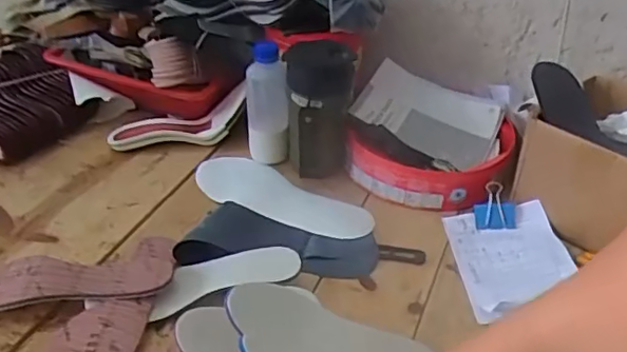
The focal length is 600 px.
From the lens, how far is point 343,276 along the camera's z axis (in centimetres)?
71.0

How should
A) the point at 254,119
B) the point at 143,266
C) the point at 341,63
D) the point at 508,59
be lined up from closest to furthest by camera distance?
1. the point at 143,266
2. the point at 341,63
3. the point at 254,119
4. the point at 508,59

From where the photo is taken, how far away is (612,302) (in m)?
0.26

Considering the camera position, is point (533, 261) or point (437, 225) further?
point (437, 225)

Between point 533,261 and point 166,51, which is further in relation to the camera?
point 166,51

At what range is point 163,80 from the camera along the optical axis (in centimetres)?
88.6

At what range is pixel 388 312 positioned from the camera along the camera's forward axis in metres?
0.67

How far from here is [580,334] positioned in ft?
0.88

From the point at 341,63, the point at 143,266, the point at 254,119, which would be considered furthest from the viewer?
the point at 254,119

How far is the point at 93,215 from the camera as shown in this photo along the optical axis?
77.8 centimetres

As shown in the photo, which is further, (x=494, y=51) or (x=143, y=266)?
(x=494, y=51)

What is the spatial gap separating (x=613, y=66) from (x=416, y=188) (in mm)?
347

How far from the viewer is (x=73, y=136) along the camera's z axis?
35.81 inches

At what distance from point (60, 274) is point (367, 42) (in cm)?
52.1

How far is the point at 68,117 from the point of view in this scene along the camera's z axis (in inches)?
35.36

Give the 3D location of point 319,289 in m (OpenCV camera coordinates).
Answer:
(0.007, 0.129, 0.684)

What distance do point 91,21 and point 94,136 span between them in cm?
19.9

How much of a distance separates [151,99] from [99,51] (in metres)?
0.12

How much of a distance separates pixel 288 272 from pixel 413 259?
0.16 meters

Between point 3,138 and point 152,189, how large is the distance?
9.04 inches

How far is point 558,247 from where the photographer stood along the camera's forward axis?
735 millimetres

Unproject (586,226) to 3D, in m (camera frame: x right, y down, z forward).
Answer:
(0.337, 0.062, 0.745)

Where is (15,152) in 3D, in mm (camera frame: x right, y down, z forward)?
(-427, -34, 865)
